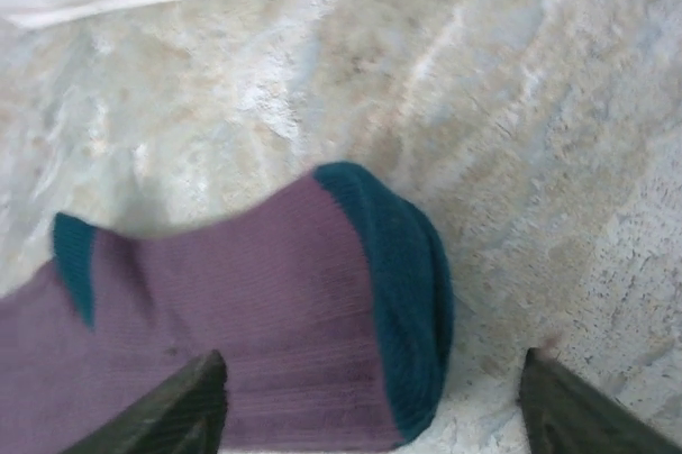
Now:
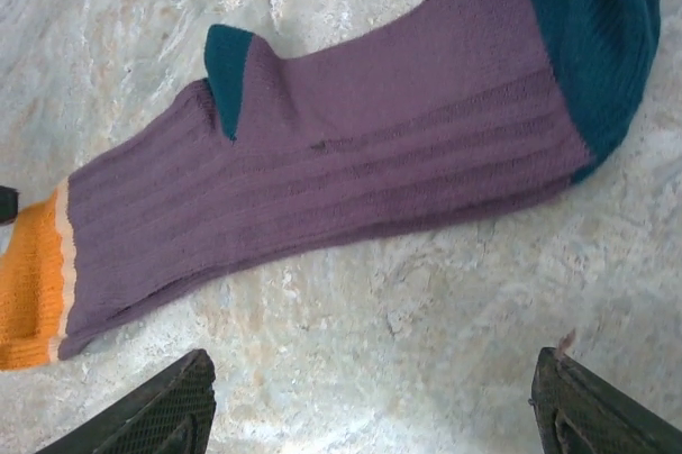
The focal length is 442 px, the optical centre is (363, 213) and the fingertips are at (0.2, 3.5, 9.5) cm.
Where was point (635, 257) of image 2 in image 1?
out of view
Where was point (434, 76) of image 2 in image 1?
[275, 292]
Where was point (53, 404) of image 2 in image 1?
out of view
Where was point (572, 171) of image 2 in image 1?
[390, 440]
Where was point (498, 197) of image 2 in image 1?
[330, 447]
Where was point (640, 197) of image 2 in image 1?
[469, 445]
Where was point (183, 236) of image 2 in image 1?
[56, 421]
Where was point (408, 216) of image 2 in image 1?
[253, 445]
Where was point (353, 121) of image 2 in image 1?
[204, 326]
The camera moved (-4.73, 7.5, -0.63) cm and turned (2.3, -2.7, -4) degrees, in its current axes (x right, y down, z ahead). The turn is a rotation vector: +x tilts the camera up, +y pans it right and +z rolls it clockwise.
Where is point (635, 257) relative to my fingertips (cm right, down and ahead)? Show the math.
Same point in image 1: out of view, so can't triangulate
Depth by eye ≈ 11.8 cm
Right of the camera = (x − centre x) × depth ÷ focal length = (635 − 363) × 11.8 ÷ 442 = 7.3 cm
Down from the camera = (y − centre y) × depth ÷ focal length = (257 − 213) × 11.8 ÷ 442 = 1.2 cm
Offset = (right, down, depth) − fingertips = (7.3, 1.2, 11.8) − (0.2, 3.5, 9.5) = (7.1, -2.3, 2.3) cm
Between the fingers? no
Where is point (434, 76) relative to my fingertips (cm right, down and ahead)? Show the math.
Same point in image 1: (275, 292)
Lens distortion: small
With the camera's turn undone = (275, 292) rotated by (-2.3, 2.7, 4) degrees = (290, 304)
Parallax in y = 304 − 76 = 228 px
Pixels from centre = 304 − 213 = 91 px
Depth = (focal length × move down − pixels from centre × move ahead) ÷ parallax = (442 × 7.5 − 91 × (-0.63)) ÷ 228 = (3315 − (-57.33)) ÷ 228 = 3372.33 ÷ 228 = 14.8 cm
Right of the camera = (x − centre x) × depth ÷ focal length = (434 − 363) × 14.8 ÷ 442 = 2.4 cm
Down from the camera = (y − centre y) × depth ÷ focal length = (76 − 213) × 14.8 ÷ 442 = -4.6 cm
Offset = (right, down, depth) − fingertips = (2.4, -4.6, 14.8) − (0.2, 3.5, 9.5) = (2.2, -8.1, 5.3) cm
Between the fingers? no
